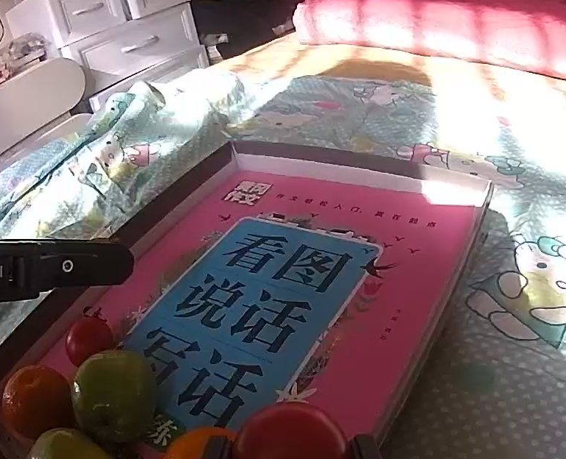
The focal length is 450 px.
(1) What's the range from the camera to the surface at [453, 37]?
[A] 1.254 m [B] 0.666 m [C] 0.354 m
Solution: [B] 0.666 m
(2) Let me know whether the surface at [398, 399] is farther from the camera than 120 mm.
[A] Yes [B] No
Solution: [A] Yes
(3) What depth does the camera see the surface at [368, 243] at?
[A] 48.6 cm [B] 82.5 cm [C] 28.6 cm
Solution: [C] 28.6 cm
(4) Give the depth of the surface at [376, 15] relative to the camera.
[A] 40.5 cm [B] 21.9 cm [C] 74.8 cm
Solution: [C] 74.8 cm
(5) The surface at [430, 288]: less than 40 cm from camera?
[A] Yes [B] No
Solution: [A] Yes
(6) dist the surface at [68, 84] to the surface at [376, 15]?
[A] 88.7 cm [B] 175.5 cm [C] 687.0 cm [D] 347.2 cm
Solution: [A] 88.7 cm
